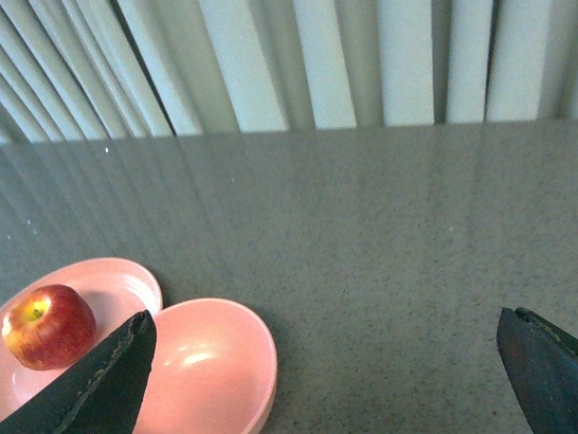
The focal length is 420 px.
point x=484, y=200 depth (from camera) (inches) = 18.1
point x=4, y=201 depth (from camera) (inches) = 26.2
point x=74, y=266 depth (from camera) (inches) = 18.2
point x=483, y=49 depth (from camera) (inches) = 20.3
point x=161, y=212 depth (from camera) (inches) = 21.9
